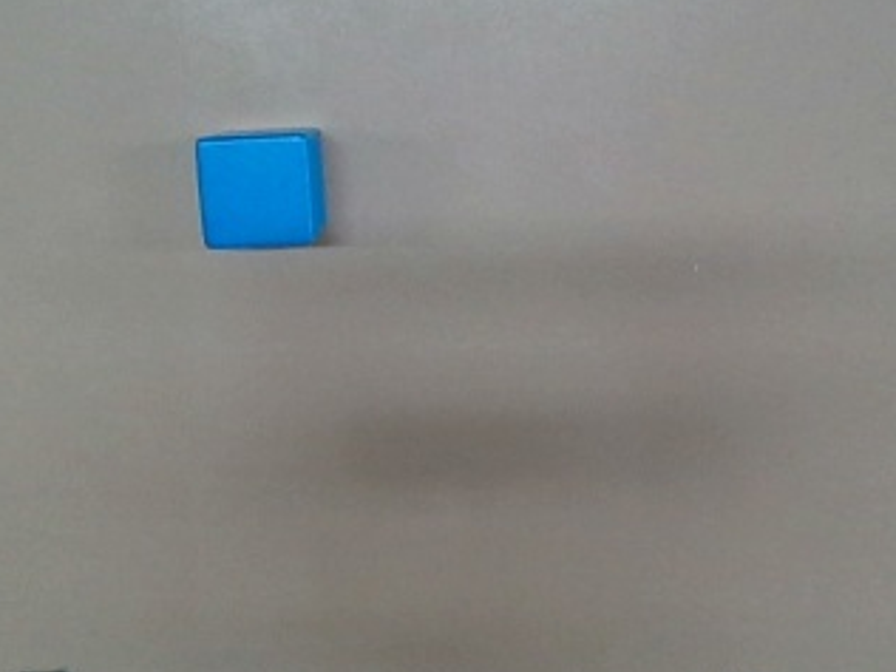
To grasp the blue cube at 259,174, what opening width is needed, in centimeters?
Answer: roughly 5.5 centimeters
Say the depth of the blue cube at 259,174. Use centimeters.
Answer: roughly 48.5 centimeters
